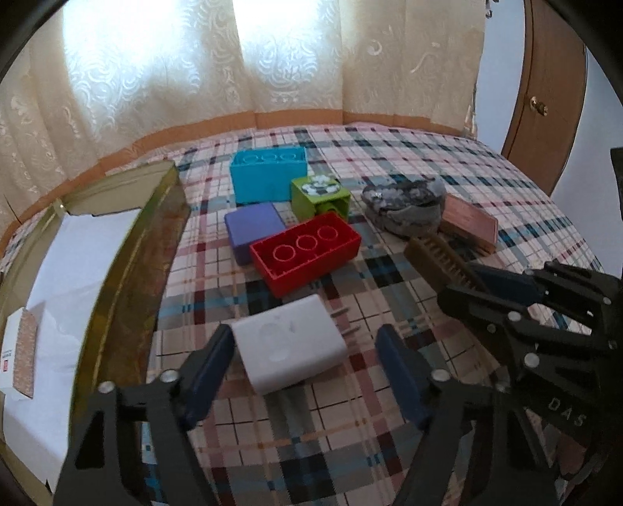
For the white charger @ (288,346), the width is 47 mm.
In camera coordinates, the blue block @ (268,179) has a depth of 185 mm.
